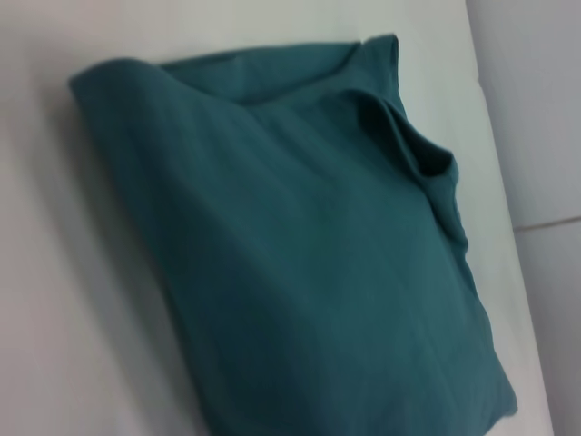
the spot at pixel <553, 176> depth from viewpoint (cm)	72.8
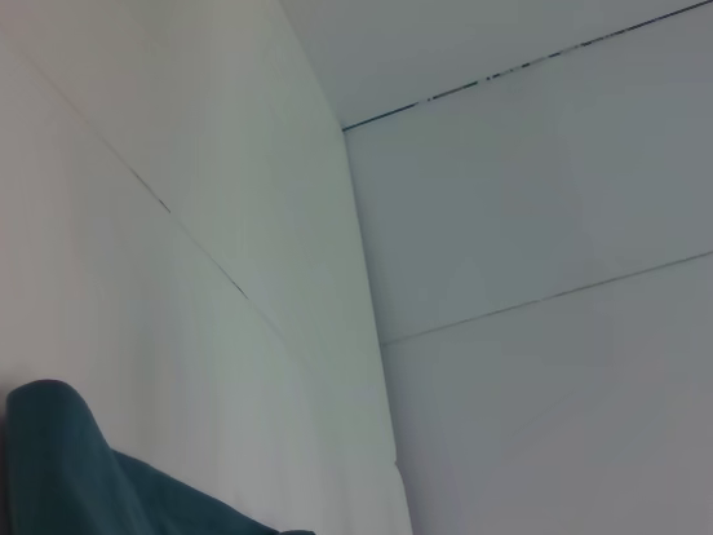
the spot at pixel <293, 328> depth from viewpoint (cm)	70.9
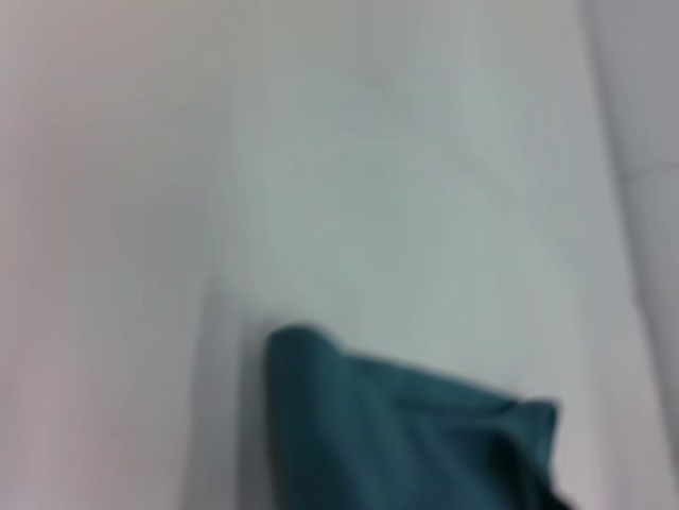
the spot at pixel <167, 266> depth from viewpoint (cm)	25.3
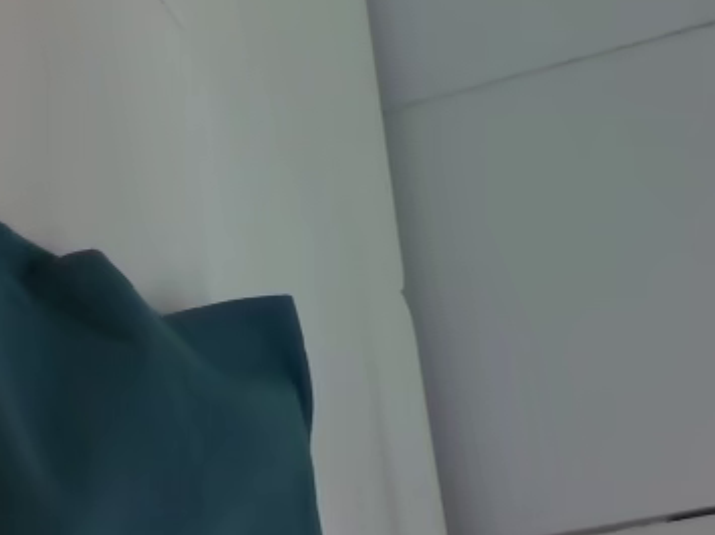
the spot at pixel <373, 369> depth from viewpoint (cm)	82.1
